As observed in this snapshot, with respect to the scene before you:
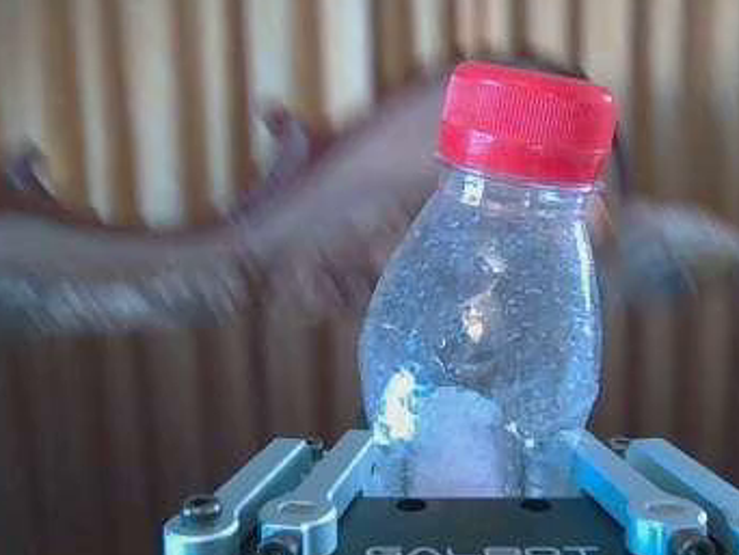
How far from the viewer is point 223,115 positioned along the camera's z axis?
2439 millimetres

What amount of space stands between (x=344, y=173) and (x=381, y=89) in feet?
1.858

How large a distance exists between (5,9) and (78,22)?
20.0cm

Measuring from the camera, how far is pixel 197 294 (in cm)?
174.9

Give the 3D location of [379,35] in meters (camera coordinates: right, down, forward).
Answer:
(0.029, -0.695, 2.393)

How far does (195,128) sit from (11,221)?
2.244ft

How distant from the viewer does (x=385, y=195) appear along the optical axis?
1.803 metres

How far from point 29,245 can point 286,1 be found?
100.4 cm

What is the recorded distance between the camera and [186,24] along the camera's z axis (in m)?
2.377

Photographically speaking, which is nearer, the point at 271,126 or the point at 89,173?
the point at 271,126

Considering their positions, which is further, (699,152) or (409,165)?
(699,152)

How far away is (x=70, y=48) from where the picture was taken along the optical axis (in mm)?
2388

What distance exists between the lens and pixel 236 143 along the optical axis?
2460 millimetres

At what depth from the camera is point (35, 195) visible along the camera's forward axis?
76.12 inches

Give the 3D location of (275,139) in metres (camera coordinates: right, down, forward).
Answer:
(-0.213, -0.319, 1.942)

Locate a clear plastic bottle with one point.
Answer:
(487, 314)

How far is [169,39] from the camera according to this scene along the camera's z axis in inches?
93.85

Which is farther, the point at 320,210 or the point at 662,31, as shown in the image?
the point at 662,31
